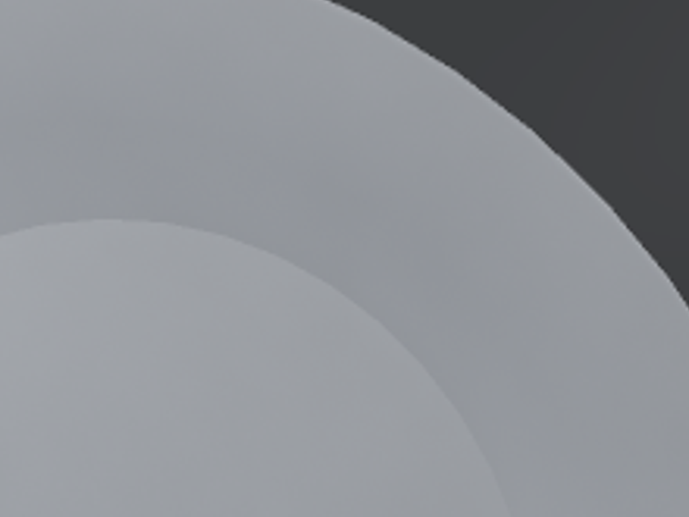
Q: Depth to the plate @ (92, 393), please.
A: Around 150 mm.
Q: Report the depth value at pixel (449, 333).
A: Pixel (449, 333) sits about 191 mm away.
Q: What's the distance to pixel (358, 424) from the camera position?
A: Roughly 173 mm.
